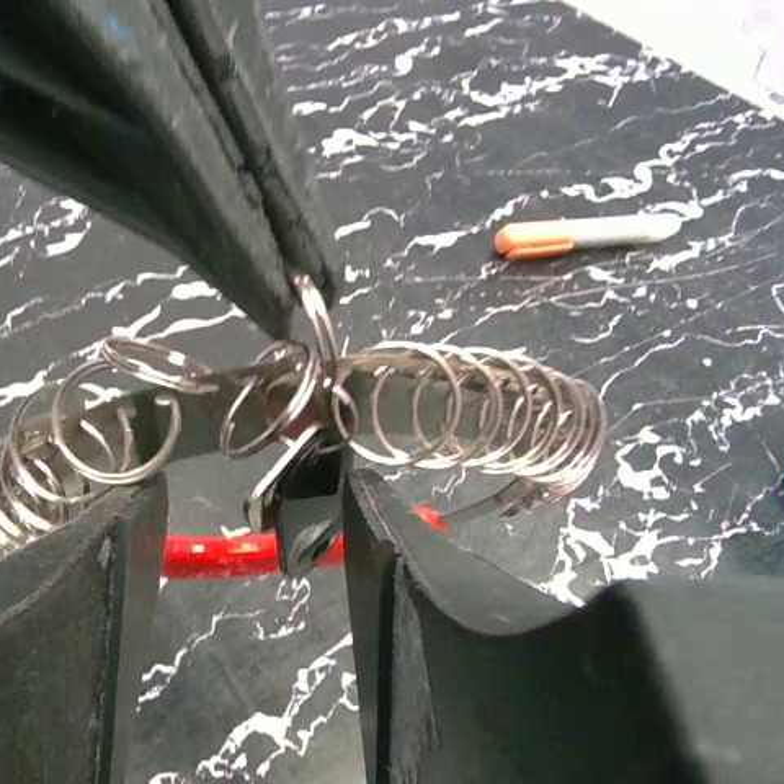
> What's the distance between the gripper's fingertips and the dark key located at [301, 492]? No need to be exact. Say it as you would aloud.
Twelve millimetres
